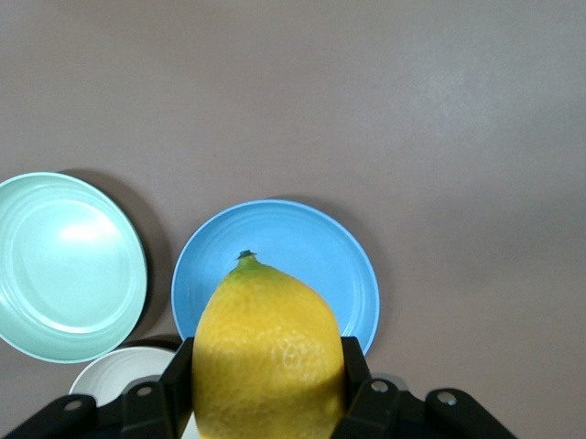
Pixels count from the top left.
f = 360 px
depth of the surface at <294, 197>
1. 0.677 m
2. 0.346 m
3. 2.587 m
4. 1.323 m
2.
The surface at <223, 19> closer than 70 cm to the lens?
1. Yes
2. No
1.
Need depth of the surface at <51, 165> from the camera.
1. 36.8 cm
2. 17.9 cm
1.
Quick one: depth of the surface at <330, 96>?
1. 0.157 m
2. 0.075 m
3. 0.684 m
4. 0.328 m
4.
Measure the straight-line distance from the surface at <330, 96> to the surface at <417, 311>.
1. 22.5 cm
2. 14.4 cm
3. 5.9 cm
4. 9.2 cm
1.
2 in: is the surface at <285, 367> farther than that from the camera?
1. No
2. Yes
2.
